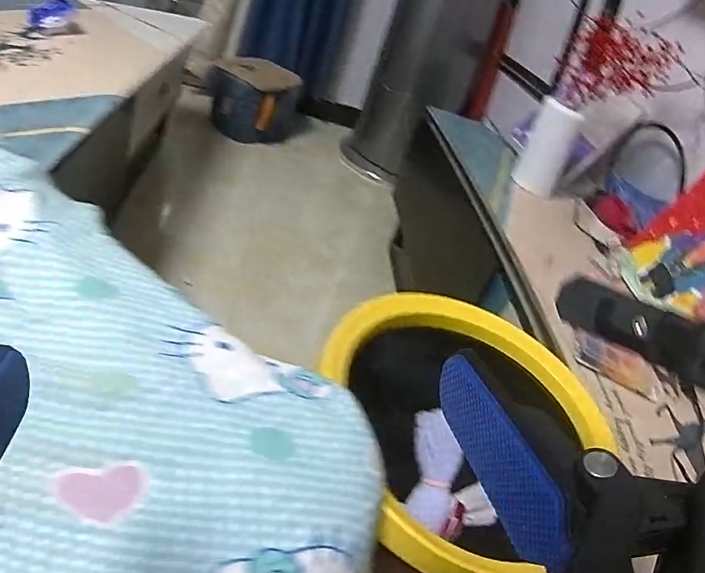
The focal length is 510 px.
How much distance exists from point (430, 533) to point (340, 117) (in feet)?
6.72

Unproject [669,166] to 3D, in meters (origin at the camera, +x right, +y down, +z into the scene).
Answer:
(0.669, -0.209, 0.889)

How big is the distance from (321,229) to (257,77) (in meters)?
0.63

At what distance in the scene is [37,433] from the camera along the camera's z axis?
0.566ft

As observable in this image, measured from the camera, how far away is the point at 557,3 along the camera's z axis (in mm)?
1377

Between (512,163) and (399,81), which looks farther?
(399,81)

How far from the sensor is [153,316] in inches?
9.91

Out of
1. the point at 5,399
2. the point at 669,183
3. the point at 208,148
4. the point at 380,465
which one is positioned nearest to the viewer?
the point at 5,399

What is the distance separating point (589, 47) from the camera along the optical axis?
0.92m

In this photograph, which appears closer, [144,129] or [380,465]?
[380,465]

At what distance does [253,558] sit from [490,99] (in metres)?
1.91

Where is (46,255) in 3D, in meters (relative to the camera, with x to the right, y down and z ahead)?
(-0.165, -0.013, 0.243)

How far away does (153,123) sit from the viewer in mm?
1240

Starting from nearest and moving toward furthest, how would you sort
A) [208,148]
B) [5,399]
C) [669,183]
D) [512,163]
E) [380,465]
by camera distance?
1. [5,399]
2. [380,465]
3. [669,183]
4. [512,163]
5. [208,148]

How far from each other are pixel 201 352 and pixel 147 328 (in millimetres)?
30

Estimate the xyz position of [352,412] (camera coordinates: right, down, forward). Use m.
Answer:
(0.002, 0.067, 0.270)

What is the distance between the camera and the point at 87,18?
1.08 m

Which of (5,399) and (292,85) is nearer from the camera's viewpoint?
(5,399)

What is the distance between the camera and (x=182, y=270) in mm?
1129

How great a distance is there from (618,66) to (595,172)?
0.28 m

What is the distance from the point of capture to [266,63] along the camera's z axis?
1.79m

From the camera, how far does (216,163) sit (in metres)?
1.55

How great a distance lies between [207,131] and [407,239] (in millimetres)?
894
